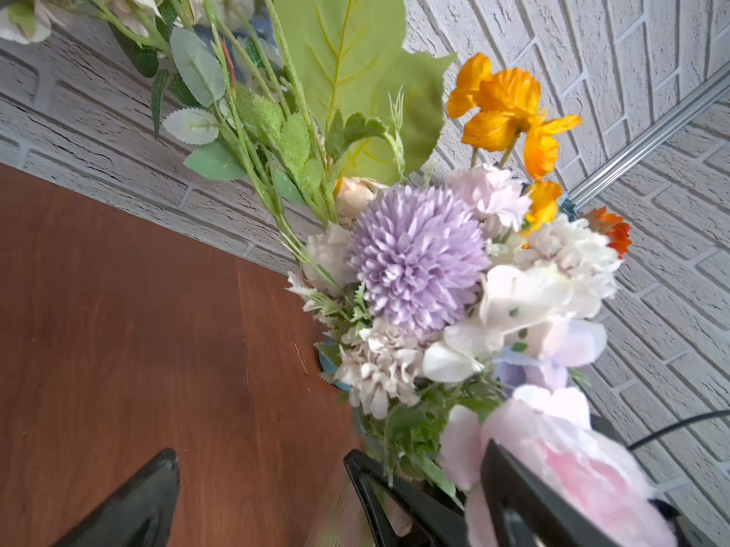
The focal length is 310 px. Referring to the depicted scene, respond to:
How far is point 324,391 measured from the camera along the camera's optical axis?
0.48 meters

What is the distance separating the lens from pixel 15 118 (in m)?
0.32

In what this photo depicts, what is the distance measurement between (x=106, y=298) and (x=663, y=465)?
0.91 meters

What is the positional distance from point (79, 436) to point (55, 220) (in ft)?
0.81

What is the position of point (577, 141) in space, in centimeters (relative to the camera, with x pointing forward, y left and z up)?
(69.3, -42.8, 25.1)

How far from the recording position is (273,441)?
359 millimetres

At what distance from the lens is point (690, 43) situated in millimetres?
613

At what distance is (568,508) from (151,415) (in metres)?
0.34

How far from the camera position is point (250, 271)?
531 mm

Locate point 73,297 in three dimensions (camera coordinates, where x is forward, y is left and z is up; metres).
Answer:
(0.291, 0.310, -0.024)

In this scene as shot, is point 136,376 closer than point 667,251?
Yes

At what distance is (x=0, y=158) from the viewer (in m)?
0.34

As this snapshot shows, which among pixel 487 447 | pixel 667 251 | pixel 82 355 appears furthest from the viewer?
pixel 667 251

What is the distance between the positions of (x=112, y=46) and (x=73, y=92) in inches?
2.81

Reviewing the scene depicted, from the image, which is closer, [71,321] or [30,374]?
[30,374]

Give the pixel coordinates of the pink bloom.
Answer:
(565,454)

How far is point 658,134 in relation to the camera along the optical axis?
734 millimetres

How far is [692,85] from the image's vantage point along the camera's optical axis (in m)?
0.69
